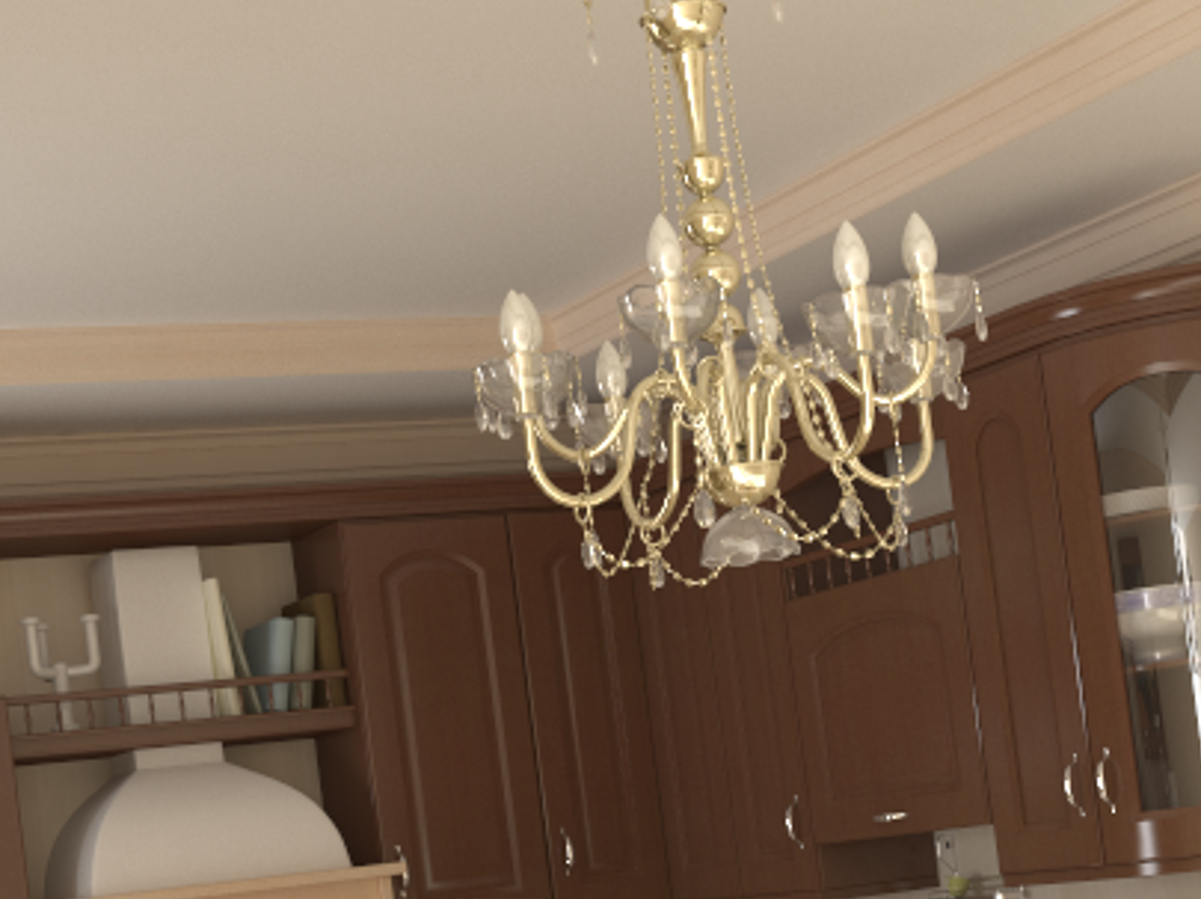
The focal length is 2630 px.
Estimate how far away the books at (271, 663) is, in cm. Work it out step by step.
Edge pixels: (268, 618), (267, 710)
Real size ≈ 20.4 cm
Apparent size = sqrt((268 - 267)^2 + (710 - 618)^2) = 92 px
Distance = focal length * real size / apparent size = 2630 * 20.4 / 92 = 583.2 cm
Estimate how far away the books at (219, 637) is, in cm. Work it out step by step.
Edge pixels: (210, 575), (230, 715)
Real size ≈ 31.0 cm
Apparent size = sqrt((230 - 210)^2 + (715 - 575)^2) = 141 px
Distance = focal length * real size / apparent size = 2630 * 31.0 / 141 = 578.2 cm
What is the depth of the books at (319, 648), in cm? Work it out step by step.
Edge pixels: (307, 593), (323, 705)
Real size ≈ 25.1 cm
Apparent size = sqrt((323 - 307)^2 + (705 - 593)^2) = 113 px
Distance = focal length * real size / apparent size = 2630 * 25.1 / 113 = 584.2 cm
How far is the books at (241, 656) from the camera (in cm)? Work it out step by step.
Edge pixels: (219, 582), (255, 714)
Real size ≈ 30.1 cm
Apparent size = sqrt((255 - 219)^2 + (714 - 582)^2) = 137 px
Distance = focal length * real size / apparent size = 2630 * 30.1 / 137 = 577.8 cm
